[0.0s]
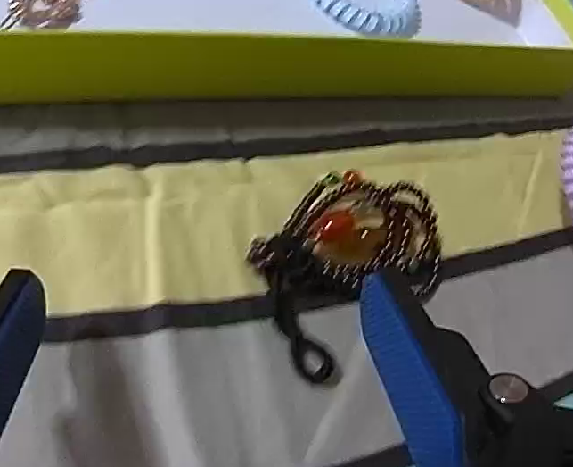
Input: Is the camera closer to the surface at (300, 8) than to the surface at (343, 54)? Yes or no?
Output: no
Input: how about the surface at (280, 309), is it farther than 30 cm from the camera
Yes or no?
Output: no
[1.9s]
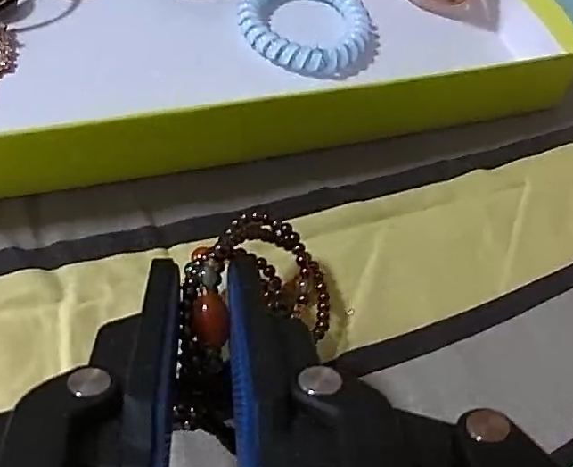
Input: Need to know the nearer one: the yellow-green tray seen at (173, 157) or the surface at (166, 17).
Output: the yellow-green tray seen at (173, 157)
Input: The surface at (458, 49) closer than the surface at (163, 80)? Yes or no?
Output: no
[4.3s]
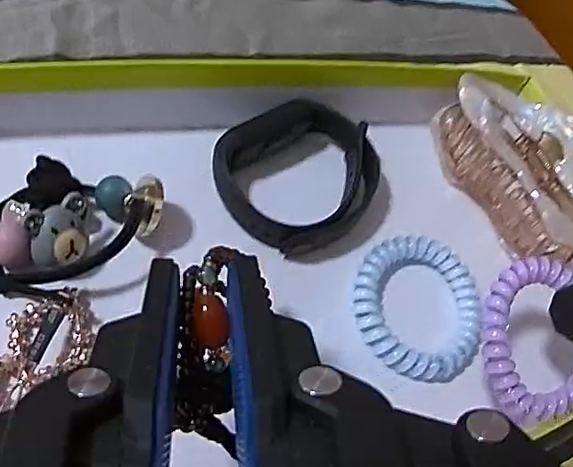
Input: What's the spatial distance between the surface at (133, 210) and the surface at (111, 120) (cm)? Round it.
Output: 5 cm
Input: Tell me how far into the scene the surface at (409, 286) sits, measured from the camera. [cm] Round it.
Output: 20 cm
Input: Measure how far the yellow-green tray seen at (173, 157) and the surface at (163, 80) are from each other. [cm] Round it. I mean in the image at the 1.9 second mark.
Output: 4 cm
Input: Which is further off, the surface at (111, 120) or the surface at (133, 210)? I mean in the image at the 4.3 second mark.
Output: the surface at (111, 120)
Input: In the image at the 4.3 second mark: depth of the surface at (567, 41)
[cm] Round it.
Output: 83 cm
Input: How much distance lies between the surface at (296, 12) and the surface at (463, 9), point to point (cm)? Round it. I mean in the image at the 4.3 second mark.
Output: 13 cm
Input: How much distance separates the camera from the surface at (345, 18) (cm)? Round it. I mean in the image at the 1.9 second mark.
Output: 21 cm
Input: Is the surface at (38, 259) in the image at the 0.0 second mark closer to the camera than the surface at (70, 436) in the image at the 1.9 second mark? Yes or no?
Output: no
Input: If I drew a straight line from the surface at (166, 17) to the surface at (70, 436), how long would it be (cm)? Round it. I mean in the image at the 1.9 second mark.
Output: 17 cm
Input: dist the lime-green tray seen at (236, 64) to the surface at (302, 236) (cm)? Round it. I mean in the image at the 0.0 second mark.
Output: 6 cm
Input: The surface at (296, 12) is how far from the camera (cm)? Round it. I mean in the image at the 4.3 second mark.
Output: 28 cm
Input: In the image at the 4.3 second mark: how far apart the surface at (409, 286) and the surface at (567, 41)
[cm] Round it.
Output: 84 cm
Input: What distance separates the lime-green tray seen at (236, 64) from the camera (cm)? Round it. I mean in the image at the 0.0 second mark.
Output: 16 cm
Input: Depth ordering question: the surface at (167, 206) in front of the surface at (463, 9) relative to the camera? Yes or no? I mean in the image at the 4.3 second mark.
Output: yes
